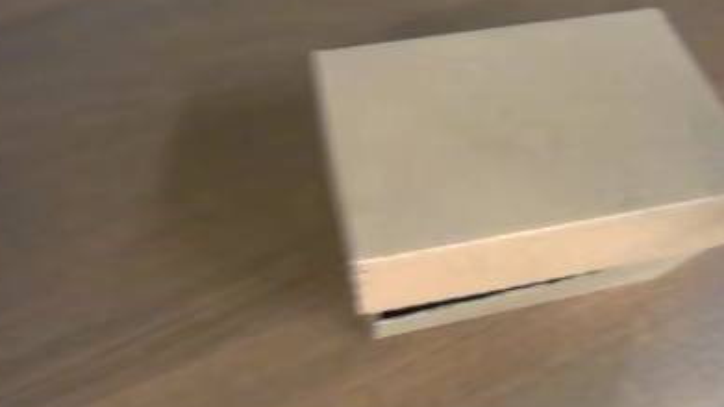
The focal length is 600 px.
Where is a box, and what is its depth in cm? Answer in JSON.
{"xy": [543, 161], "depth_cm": 27.7}
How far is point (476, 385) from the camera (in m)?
0.38
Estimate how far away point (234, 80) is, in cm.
41.7
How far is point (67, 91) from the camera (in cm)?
40.4
